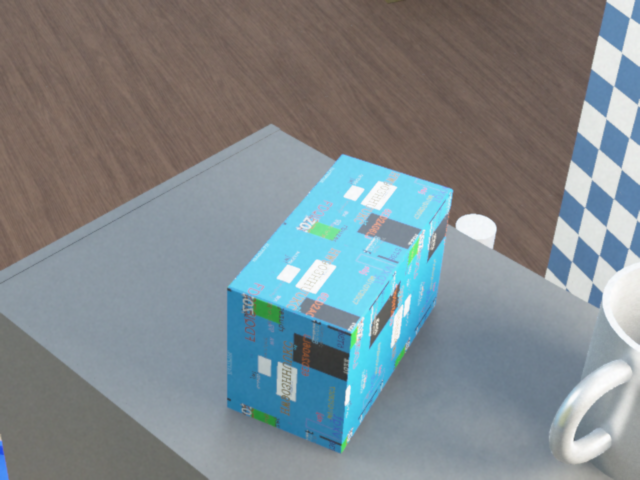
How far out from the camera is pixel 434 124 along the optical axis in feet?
8.34

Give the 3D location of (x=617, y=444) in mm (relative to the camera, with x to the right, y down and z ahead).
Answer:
(132, 91, 525)

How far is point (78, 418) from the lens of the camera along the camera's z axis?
1.954 feet

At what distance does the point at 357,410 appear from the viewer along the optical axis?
542 mm

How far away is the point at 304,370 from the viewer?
51.9 centimetres

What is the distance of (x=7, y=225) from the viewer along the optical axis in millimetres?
2202

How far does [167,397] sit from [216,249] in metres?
0.11

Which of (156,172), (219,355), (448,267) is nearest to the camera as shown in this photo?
(219,355)

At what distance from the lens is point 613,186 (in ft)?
4.00

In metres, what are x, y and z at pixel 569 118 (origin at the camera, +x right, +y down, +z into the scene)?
(0.546, -0.266, 2.587)

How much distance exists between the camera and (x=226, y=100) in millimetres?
2575

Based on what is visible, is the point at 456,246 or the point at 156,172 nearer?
the point at 456,246

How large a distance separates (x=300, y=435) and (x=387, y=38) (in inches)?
92.72

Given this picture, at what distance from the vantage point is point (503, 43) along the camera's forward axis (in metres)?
2.83

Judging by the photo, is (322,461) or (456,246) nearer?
(322,461)

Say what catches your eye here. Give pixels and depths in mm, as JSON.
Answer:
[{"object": "box", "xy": [335, 301], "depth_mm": 507}]

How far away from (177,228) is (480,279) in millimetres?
171

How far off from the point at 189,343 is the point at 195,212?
108 mm
